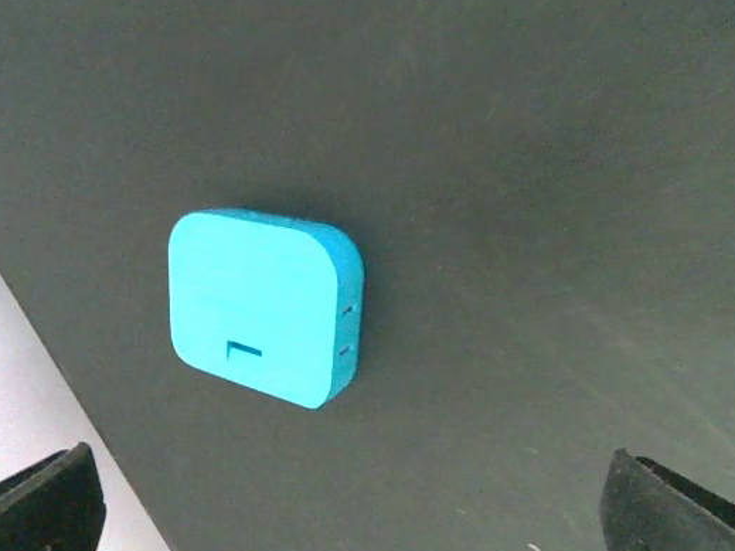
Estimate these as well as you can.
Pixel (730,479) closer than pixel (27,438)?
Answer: yes
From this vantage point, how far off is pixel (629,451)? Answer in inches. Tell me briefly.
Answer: Along the camera's viewing axis, pixel (629,451) is 5.7 inches out.
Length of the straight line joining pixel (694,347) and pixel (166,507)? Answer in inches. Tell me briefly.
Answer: The 3D distance between pixel (694,347) and pixel (166,507) comes to 8.7 inches.
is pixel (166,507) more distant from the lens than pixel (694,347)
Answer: yes
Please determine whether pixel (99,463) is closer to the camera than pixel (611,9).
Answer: no
